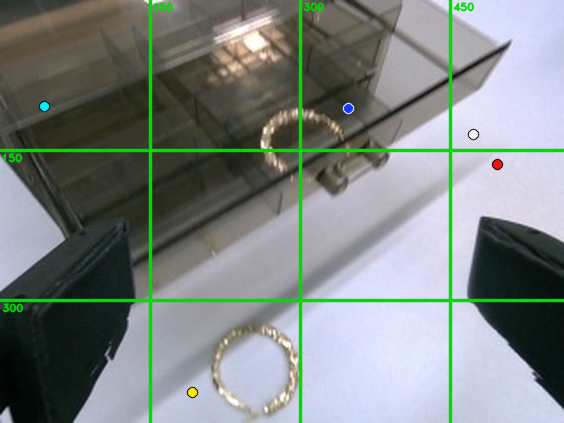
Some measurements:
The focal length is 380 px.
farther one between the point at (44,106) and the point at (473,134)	point at (473,134)
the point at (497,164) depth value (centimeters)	29
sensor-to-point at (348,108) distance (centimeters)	28
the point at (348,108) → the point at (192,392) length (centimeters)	21
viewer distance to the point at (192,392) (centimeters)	19
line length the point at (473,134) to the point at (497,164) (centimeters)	3
